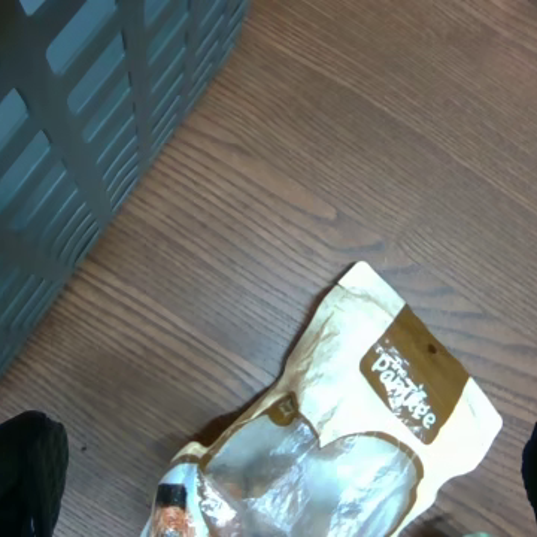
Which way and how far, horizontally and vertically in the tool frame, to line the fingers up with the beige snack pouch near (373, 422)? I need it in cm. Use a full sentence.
Move the gripper 5.0 centimetres to the right and 14.1 centimetres down.
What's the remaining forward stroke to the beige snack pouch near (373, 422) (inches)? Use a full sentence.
The approach depth from the fingertips to the beige snack pouch near (373, 422) is about 6.0 inches.
